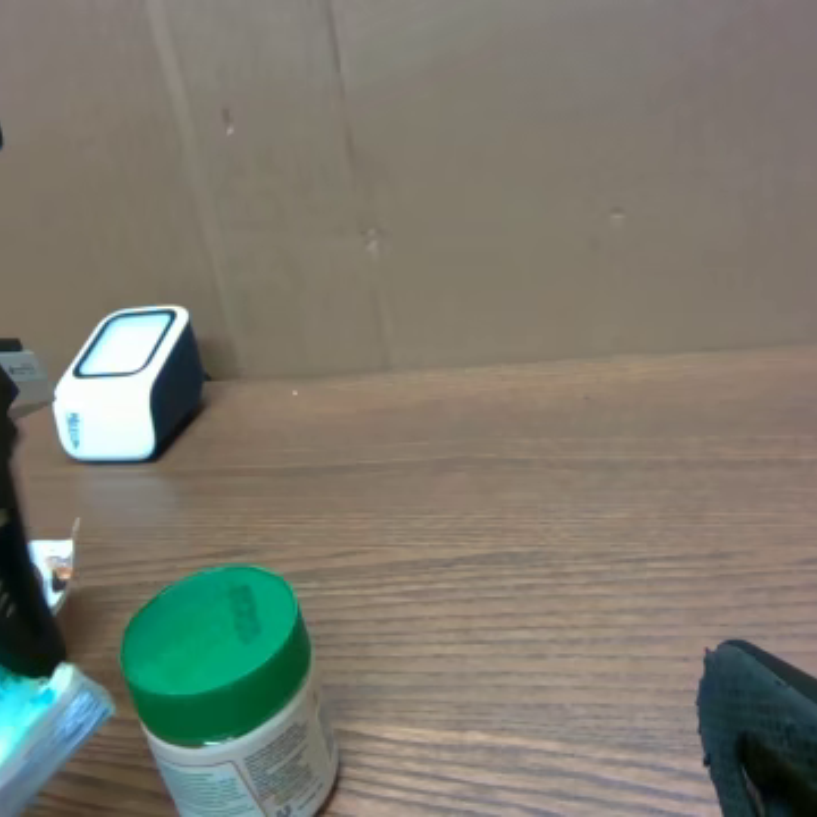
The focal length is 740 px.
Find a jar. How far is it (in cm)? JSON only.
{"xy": [216, 666], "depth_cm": 24.7}
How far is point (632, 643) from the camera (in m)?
0.33
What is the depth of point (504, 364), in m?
0.63
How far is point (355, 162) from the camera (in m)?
0.59
